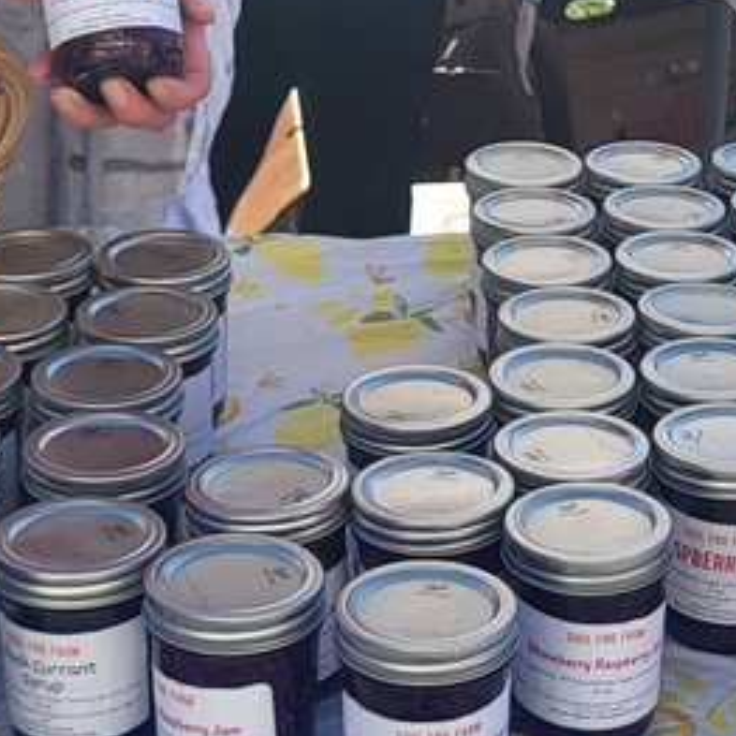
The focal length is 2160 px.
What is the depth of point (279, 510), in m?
0.934
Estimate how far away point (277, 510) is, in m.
0.934
